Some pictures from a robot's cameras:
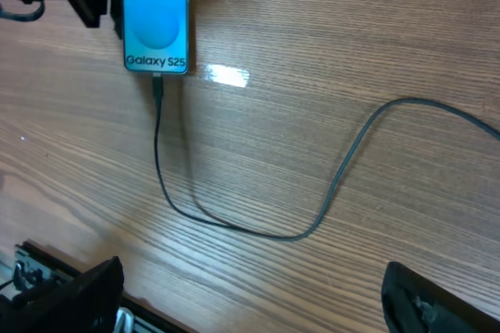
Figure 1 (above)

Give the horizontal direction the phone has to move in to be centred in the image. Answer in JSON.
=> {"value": "right"}
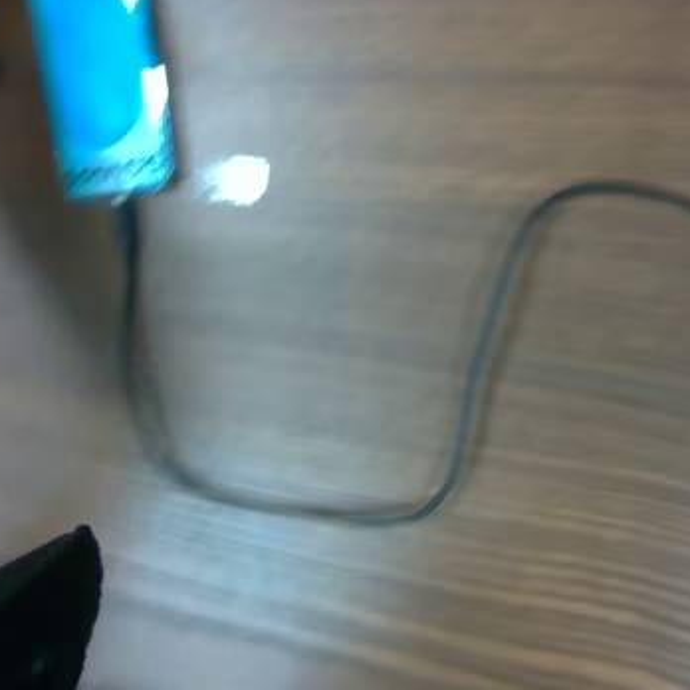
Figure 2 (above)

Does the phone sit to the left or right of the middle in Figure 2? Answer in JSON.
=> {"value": "left"}
